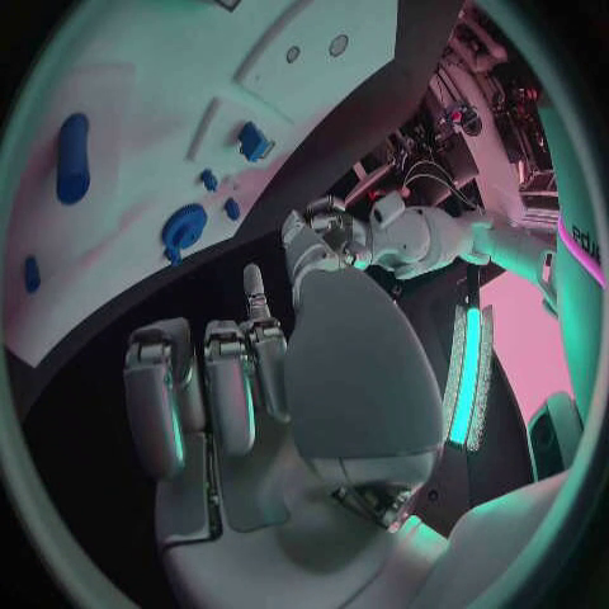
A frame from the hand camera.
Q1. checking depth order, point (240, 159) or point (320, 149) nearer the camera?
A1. Point (240, 159)

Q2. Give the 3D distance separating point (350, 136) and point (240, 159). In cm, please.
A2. 27.2 cm

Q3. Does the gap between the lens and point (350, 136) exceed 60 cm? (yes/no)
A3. No

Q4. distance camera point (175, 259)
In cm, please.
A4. 18.9 cm

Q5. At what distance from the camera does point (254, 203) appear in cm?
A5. 28.7 cm

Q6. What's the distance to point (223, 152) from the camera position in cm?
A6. 12.7 cm

